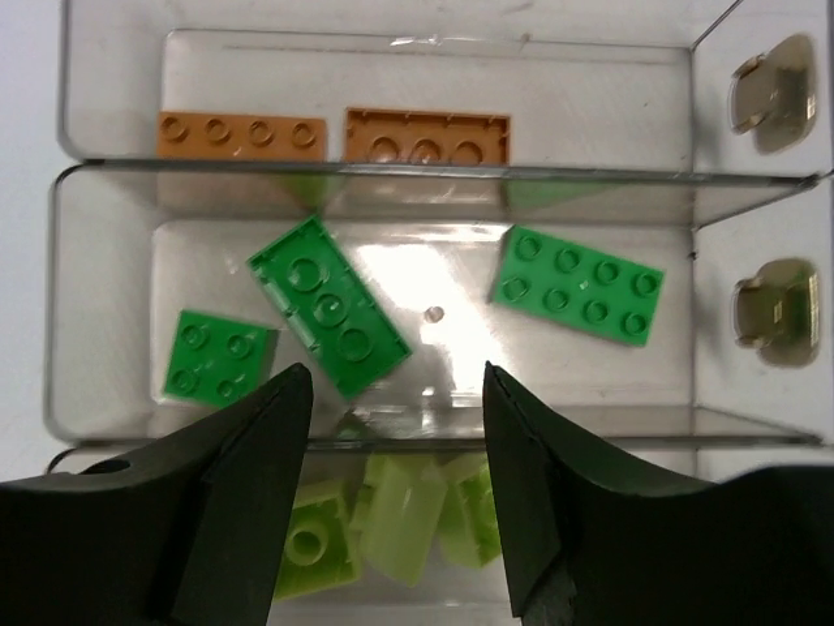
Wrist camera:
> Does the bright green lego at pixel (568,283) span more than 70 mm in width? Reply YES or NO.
NO
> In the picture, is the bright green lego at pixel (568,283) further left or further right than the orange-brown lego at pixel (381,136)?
right
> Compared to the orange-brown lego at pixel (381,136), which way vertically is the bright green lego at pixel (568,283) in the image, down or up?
down
